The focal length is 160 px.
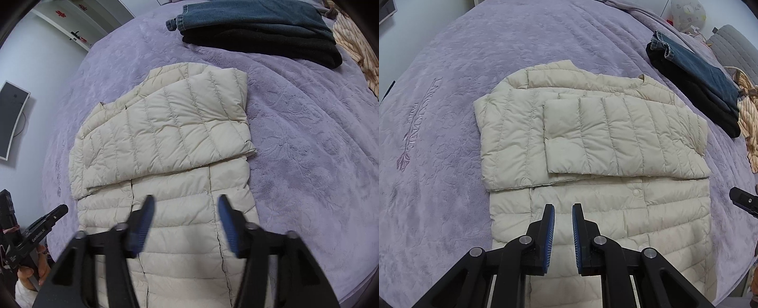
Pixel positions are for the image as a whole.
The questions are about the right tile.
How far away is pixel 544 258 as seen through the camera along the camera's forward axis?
60mm

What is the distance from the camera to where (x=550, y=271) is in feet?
0.491

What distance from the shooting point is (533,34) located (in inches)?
15.80

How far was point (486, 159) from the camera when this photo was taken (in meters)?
0.192

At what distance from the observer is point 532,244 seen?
6.6 cm

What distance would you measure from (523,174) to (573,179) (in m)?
0.065

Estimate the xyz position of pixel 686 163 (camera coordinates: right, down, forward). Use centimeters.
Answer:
(22.0, 1.2, 24.4)

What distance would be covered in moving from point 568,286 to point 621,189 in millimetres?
148

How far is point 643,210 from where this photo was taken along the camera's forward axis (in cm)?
20.4

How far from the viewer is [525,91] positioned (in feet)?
0.799

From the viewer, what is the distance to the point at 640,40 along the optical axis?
48.4 cm

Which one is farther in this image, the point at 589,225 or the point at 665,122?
the point at 665,122

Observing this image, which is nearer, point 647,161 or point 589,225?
point 589,225

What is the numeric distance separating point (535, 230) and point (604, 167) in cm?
14.8

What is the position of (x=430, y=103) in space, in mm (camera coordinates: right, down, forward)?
(-302, -121, 249)

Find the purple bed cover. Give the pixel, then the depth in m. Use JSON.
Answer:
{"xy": [431, 145], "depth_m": 0.214}

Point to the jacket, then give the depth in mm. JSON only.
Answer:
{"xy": [589, 158], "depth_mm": 216}

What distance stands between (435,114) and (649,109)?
0.405 metres

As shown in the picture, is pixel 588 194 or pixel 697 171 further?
pixel 697 171
